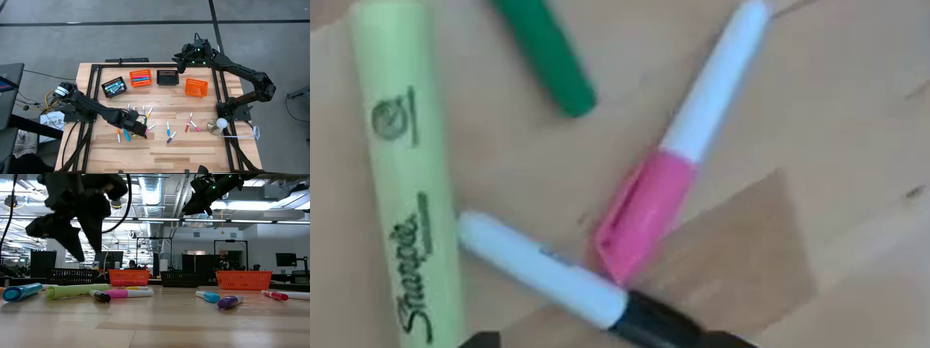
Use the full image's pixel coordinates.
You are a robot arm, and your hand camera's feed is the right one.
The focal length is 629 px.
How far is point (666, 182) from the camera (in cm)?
16.8
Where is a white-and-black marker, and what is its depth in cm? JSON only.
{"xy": [575, 288], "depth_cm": 16.5}
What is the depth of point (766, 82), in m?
0.186
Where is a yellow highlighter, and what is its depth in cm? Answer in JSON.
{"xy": [403, 233], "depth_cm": 14.0}
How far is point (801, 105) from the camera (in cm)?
19.2
